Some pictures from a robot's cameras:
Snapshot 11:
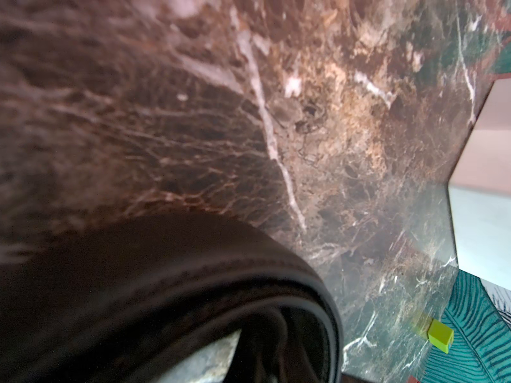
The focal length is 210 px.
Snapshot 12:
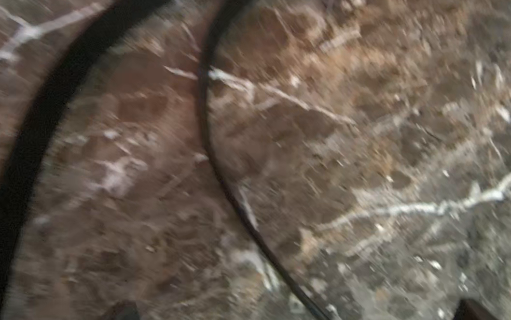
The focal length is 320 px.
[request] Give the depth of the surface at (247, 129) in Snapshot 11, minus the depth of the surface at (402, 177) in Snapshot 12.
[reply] -17.2 centimeters.
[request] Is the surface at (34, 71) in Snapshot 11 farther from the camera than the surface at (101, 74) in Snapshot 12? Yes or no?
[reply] No.
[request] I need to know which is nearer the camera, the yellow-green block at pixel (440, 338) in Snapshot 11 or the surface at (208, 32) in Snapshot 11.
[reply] The surface at (208, 32) in Snapshot 11.
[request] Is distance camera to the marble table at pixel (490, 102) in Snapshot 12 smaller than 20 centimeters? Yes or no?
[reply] No.
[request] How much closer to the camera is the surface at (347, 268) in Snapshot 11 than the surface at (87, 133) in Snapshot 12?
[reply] 13.8 centimeters.
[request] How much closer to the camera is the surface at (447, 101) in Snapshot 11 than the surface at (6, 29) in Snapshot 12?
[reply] 13.8 centimeters.
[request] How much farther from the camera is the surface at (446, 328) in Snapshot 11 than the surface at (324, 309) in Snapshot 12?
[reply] 13.7 centimeters.
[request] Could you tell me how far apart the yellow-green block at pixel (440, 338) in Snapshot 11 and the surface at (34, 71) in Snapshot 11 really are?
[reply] Roughly 54.5 centimeters.
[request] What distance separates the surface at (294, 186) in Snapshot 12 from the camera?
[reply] Roughly 25.3 centimeters.
